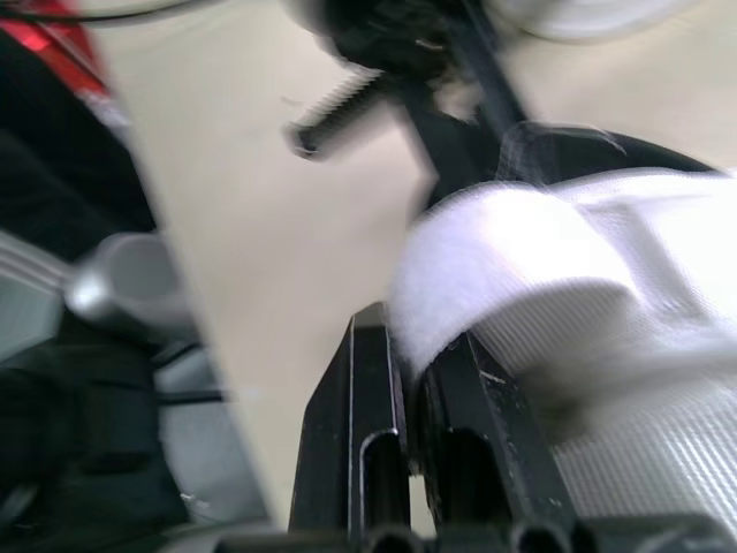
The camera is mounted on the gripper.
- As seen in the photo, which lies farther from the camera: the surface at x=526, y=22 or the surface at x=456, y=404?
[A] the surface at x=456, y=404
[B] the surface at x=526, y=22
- [B]
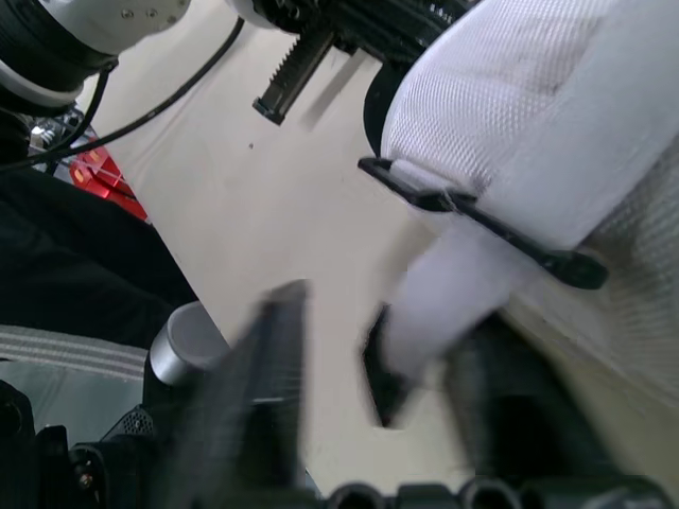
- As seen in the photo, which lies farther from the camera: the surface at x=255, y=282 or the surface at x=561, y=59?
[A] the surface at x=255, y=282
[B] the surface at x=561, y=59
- [A]
